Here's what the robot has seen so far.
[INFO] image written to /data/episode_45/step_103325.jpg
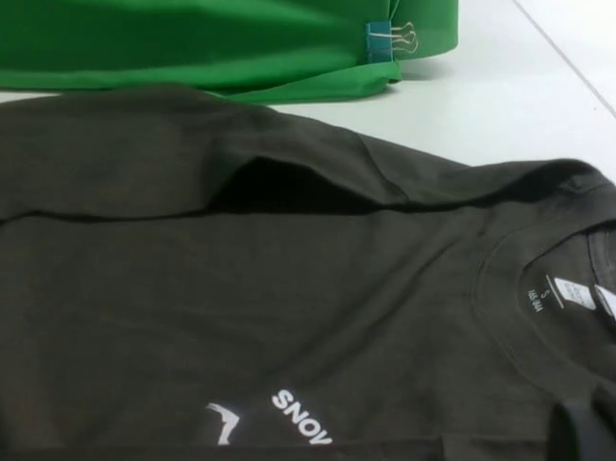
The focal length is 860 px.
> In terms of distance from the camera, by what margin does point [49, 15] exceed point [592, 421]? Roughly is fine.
approx. 532 mm
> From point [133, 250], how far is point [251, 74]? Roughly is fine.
approx. 248 mm
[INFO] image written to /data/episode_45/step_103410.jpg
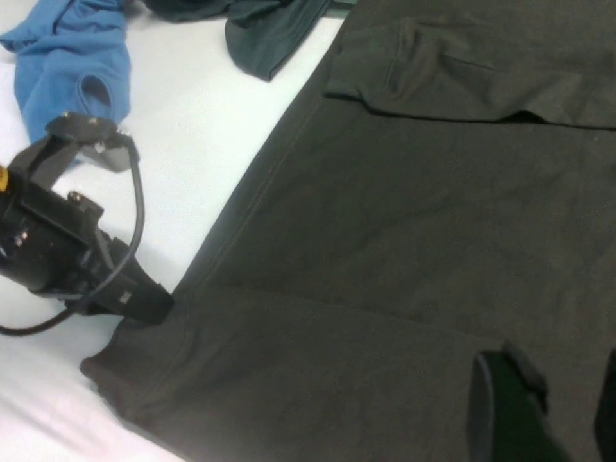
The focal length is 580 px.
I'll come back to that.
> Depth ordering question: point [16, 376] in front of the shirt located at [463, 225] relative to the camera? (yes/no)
no
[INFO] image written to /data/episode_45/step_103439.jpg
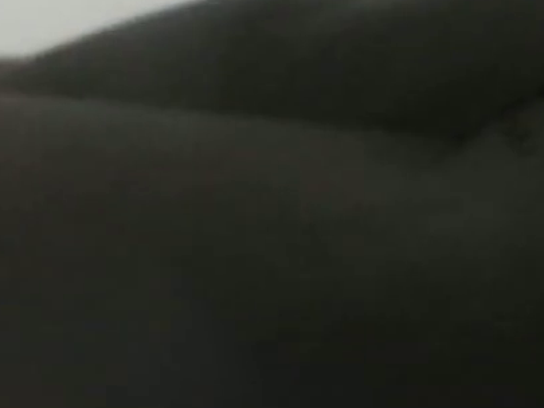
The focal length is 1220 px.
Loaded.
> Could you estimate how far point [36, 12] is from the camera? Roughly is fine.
approx. 150 mm
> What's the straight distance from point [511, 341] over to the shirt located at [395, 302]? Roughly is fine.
approx. 14 mm
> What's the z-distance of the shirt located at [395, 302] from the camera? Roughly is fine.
approx. 135 mm
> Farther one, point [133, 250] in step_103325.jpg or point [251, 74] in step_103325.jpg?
point [251, 74] in step_103325.jpg
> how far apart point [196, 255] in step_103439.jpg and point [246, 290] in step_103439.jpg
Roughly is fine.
approx. 7 mm
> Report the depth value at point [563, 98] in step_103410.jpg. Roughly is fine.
approx. 437 mm
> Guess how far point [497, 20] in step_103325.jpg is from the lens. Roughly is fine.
approx. 829 mm
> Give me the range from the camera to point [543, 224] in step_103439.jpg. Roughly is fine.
approx. 131 mm
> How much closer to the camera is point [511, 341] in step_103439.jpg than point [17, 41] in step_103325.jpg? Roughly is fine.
509 mm
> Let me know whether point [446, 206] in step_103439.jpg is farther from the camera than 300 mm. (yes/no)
no
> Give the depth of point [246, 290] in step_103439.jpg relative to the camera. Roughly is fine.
approx. 141 mm
